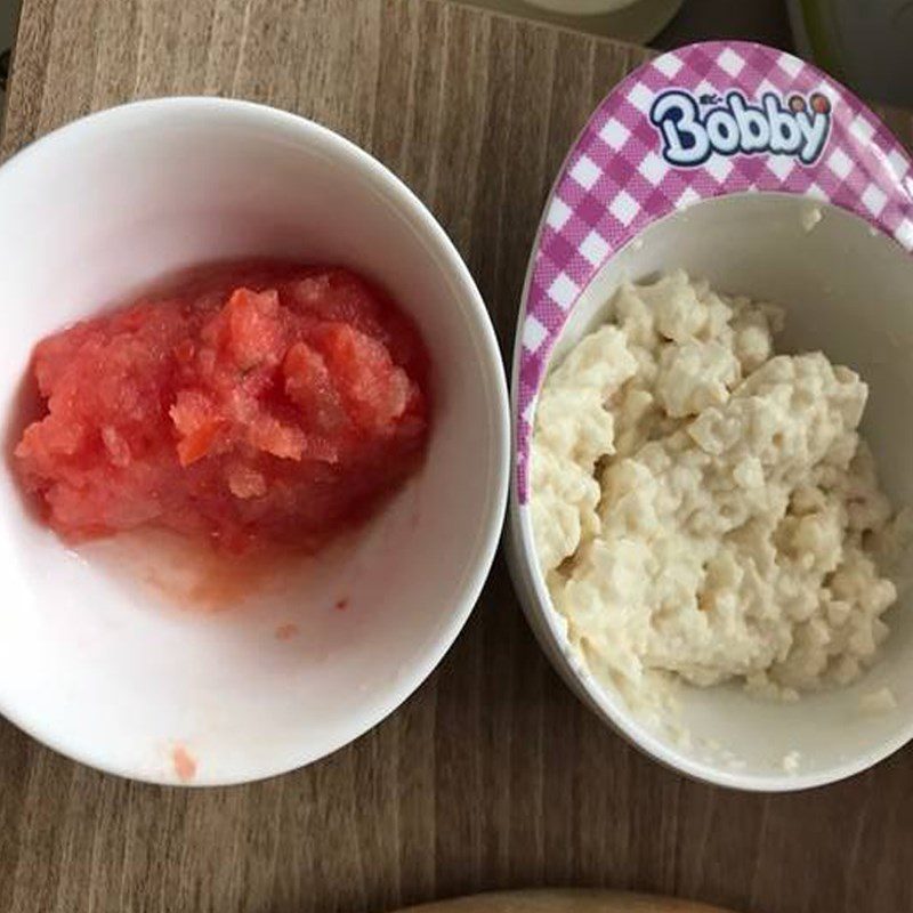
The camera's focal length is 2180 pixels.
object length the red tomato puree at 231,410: 2.6 inches
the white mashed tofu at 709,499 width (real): 2.3 inches
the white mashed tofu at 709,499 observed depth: 15.0 inches
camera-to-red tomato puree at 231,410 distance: 13.2 inches
